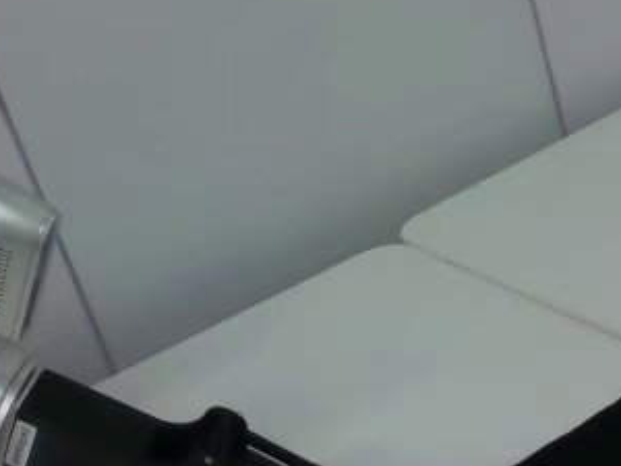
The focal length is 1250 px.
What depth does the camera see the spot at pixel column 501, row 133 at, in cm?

99.2 cm from the camera.

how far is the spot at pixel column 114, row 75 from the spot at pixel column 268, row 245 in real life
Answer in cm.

Roughly 17.6 cm in a straight line.

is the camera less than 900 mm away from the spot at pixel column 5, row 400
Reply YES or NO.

YES

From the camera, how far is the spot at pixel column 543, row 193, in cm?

88.7 cm or so.

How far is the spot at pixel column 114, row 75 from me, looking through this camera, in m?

Looks like 0.853 m.

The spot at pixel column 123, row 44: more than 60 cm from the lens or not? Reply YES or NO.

YES

